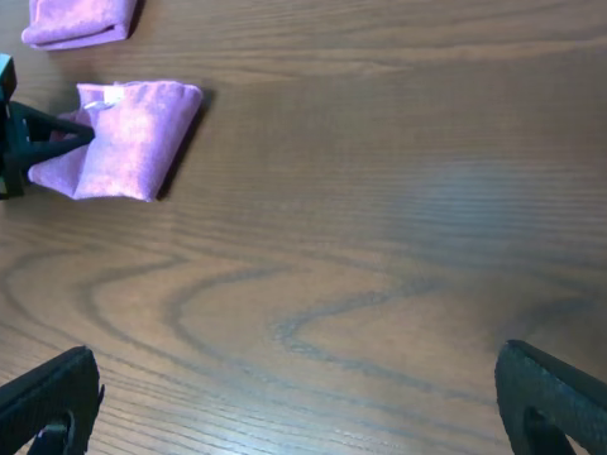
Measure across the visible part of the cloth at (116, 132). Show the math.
Physical span ~ 11.9 cm
Edge pixels: (86, 197), (140, 83)
Span in the image = sqrt((140 - 86)**2 + (197 - 83)**2) = 126 px
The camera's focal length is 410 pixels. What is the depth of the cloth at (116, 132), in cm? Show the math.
Distance = focal length * physical span / span in the image = 410 * 11.9 / 126 = 38.7 cm
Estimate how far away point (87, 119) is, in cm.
39.7
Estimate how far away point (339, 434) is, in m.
0.247
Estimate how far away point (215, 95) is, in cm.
40.1
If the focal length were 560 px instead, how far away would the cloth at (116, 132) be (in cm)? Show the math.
Distance = focal length * physical span / span in the image = 560 * 11.9 / 126 = 52.9 cm
